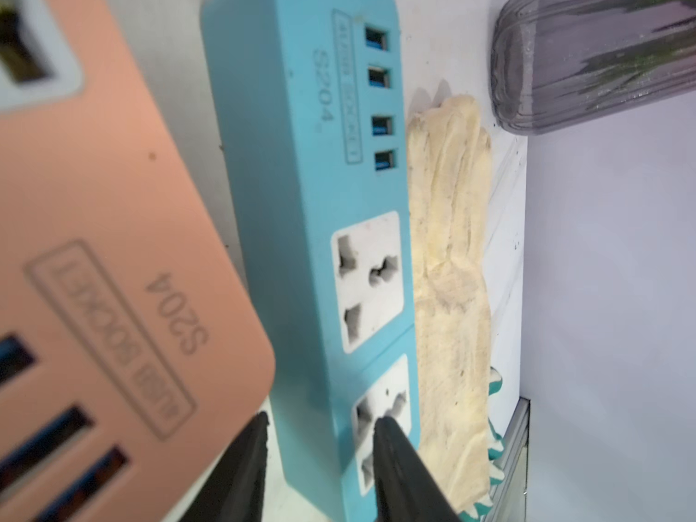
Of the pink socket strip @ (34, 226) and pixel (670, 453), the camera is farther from pixel (670, 453).
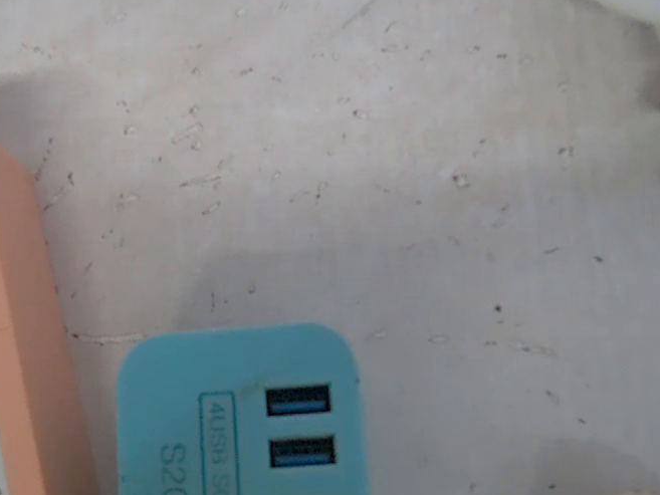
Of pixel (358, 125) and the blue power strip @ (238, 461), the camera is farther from pixel (358, 125).
